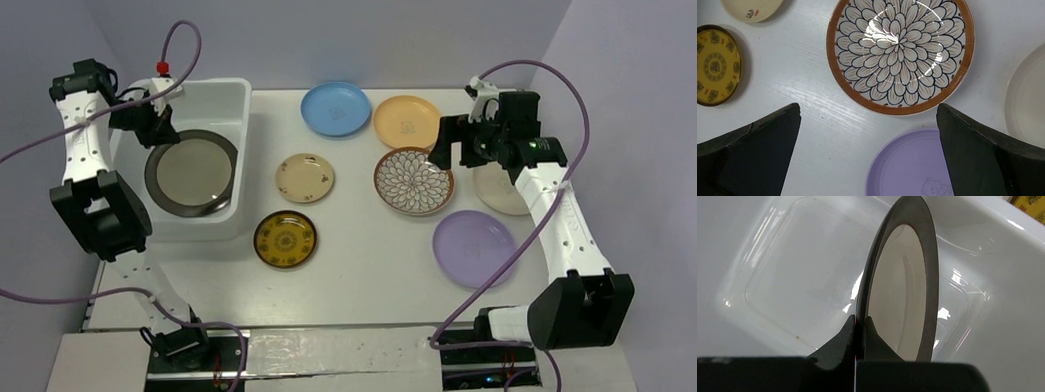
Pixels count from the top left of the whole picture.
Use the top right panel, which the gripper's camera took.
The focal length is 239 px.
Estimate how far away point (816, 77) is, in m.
0.395
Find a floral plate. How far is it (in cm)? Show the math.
Location: (899, 40)
Opposite edges: (826, 40), (973, 40)
Size in pixels = 973 - 826 = 147 px
True size ≈ 20.3 cm
Distance = focal length · true size / size in pixels = 239 · 20.3 / 147 = 33.0 cm
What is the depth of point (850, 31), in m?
0.362
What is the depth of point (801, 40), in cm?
40.1
